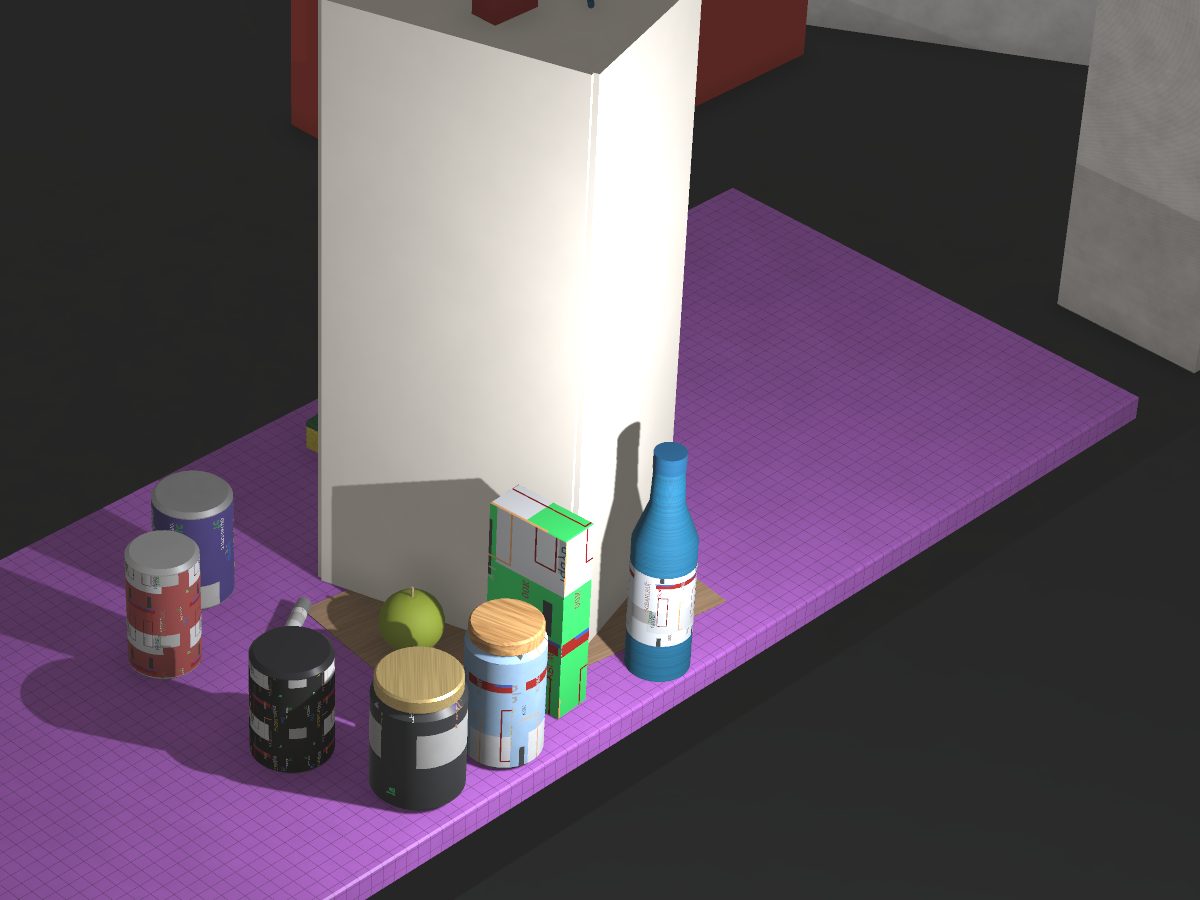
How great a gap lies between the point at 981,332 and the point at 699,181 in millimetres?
1600

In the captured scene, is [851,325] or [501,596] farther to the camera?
[851,325]

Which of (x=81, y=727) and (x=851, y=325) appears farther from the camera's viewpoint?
(x=851, y=325)

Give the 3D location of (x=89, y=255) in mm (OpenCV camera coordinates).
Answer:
(-707, -269, 5185)

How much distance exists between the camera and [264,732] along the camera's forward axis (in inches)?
126.45

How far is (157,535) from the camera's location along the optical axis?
3.305m

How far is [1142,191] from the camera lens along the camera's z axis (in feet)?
16.369

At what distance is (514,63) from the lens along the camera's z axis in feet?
10.047

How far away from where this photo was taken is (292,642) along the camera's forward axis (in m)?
3.206

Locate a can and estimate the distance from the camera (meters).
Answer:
(203, 523), 3.361 meters

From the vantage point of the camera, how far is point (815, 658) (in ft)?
14.776

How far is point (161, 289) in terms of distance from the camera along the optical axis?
5.121 meters

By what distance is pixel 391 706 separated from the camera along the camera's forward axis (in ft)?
10.305

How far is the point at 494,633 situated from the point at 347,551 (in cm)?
29.2

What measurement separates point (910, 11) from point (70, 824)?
9.658 ft

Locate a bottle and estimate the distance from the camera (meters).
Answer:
(662, 574), 3.293 meters

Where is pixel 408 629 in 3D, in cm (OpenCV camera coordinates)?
(-17.1, 16.0, 334.3)

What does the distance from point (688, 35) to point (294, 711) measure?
2.186 feet

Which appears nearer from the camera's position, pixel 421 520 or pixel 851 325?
pixel 421 520
